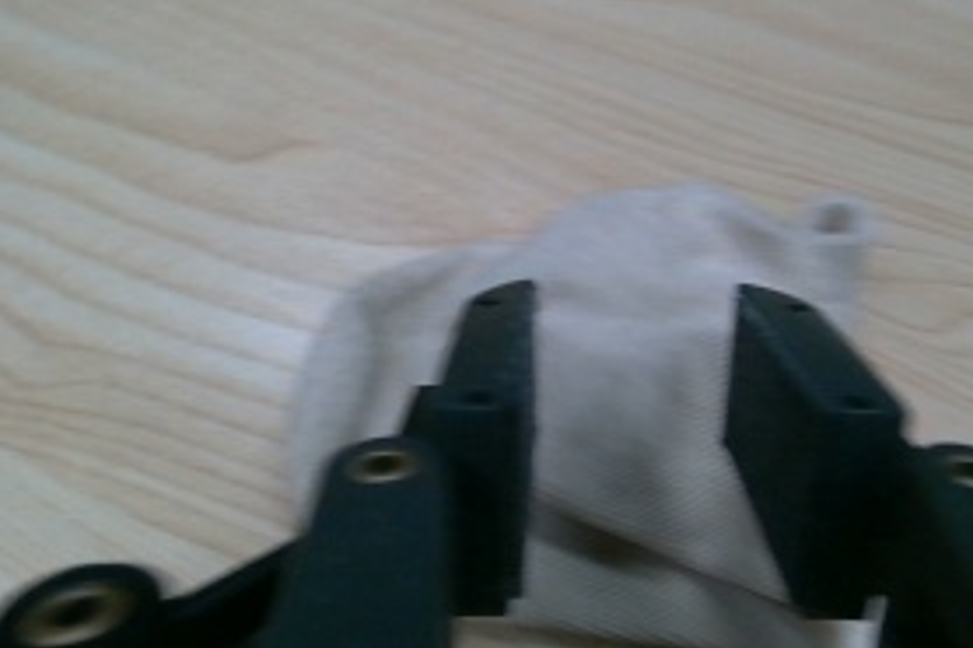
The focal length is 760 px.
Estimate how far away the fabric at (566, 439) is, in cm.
12.7
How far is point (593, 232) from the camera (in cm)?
12.9
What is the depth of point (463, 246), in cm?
15.6
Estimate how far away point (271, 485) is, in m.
0.128
